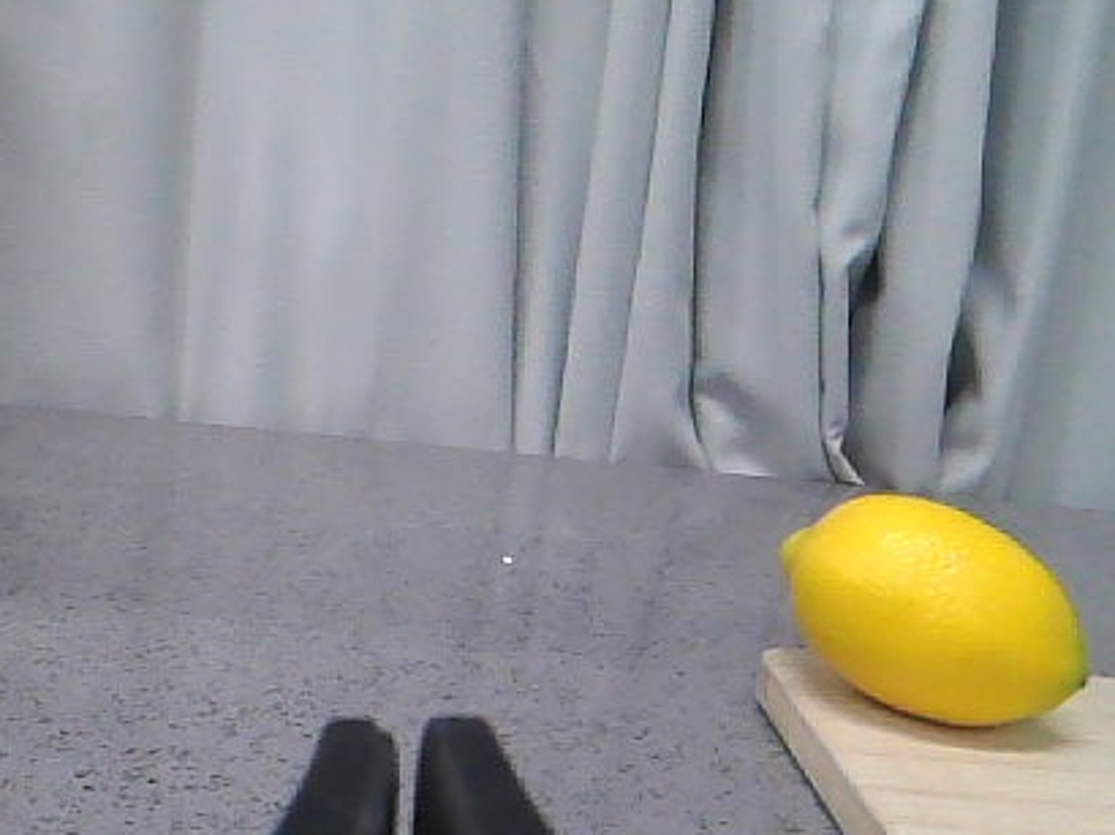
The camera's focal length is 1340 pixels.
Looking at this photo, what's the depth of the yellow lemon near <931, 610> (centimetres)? 38.8 centimetres.
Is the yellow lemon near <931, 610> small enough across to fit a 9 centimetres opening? Yes.
